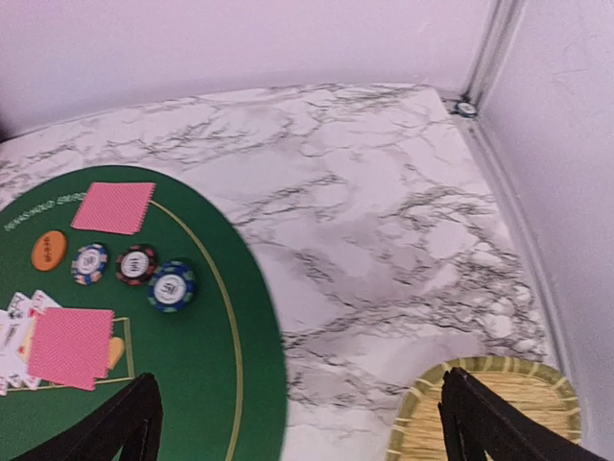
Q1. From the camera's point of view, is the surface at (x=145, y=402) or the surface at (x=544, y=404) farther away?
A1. surface at (x=544, y=404)

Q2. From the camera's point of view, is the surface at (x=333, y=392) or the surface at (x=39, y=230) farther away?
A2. surface at (x=39, y=230)

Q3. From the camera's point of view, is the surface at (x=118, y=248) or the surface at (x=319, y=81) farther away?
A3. surface at (x=319, y=81)

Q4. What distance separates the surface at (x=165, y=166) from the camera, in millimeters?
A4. 356

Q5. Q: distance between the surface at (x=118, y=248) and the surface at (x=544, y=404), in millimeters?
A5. 414

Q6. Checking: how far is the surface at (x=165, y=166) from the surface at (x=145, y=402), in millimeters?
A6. 319

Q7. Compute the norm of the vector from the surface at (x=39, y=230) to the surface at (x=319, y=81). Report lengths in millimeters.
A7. 421

